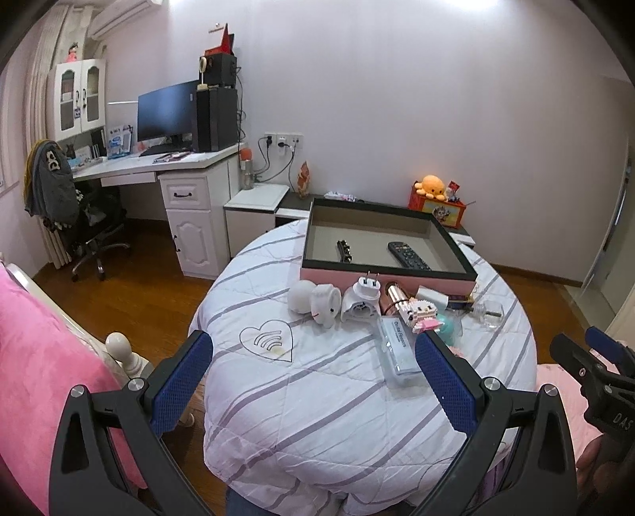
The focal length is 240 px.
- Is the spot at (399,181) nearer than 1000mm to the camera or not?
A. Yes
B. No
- B.
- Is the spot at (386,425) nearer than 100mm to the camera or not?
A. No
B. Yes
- A.
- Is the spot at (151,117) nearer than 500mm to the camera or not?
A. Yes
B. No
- B.
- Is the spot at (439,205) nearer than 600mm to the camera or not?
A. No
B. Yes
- A.
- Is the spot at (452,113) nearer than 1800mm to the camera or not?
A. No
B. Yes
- B.
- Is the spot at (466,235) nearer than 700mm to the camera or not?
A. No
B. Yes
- A.
